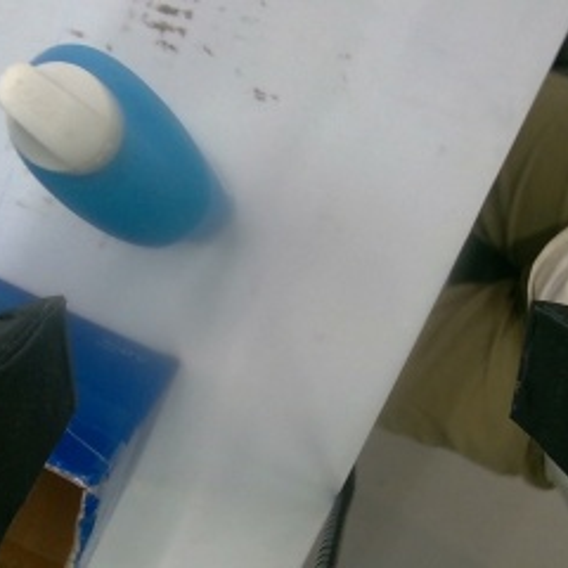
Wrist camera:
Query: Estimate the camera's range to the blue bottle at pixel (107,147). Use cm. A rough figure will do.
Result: Roughly 16 cm from the viewpoint.
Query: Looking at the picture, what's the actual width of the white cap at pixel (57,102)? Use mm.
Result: Just about 32 mm.
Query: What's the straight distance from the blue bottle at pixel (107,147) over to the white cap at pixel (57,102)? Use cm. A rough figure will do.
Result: ~2 cm
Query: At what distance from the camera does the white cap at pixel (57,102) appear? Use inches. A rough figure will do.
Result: Somewhere near 6 in.
